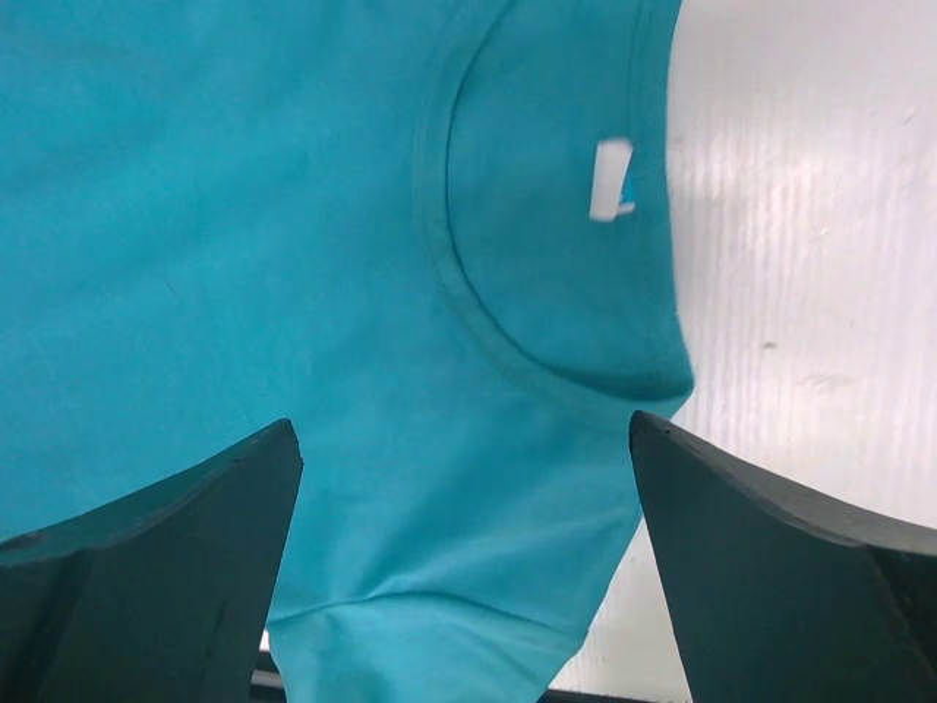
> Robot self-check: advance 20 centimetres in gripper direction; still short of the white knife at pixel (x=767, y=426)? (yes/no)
This image doesn't seem to have a white knife in it.
> Measured only along the gripper's pointing direction, how far away from the fingertips is the collar at pixel (x=439, y=249)? Tell me briefly.
Around 10.1 centimetres to go.
